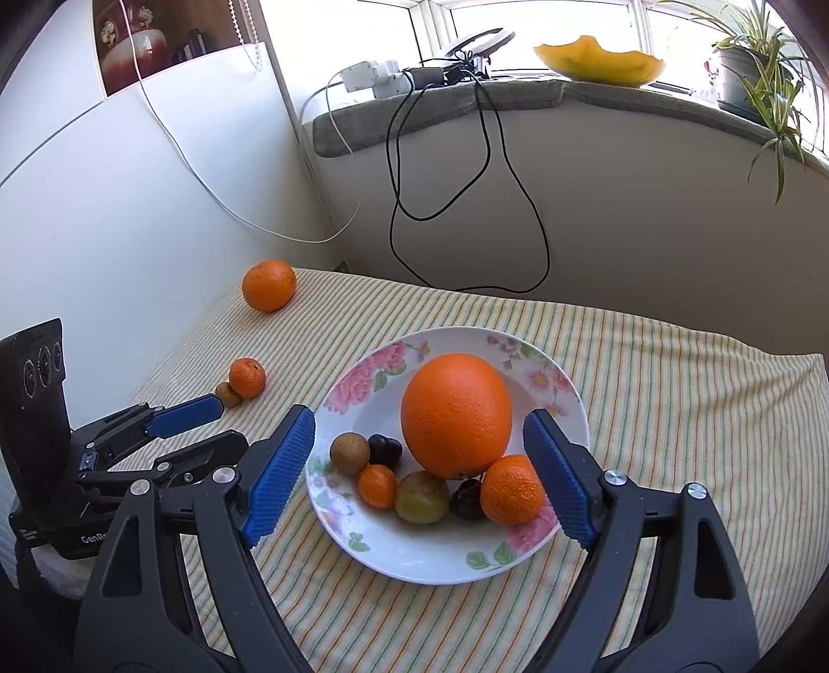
To put the orange at <456, 407> where the striped cloth at <680, 405> is, should it go right or left in the photo?
Answer: right
Horizontally, relative to the floral plate at <453, 550>, is the striped cloth at <680, 405> left or right in the picture?
Answer: right
Can you tell me if the orange at <456, 407> is too wide for a gripper that opens to 0.02 m?
Answer: yep
In this wrist-camera shot, is the dark round fruit at <465, 503> to the right or the left of the striped cloth at <680, 405>?
Answer: left
In the image, does the floral plate at <453, 550> appear up or down from the striped cloth at <680, 405>?
Answer: down
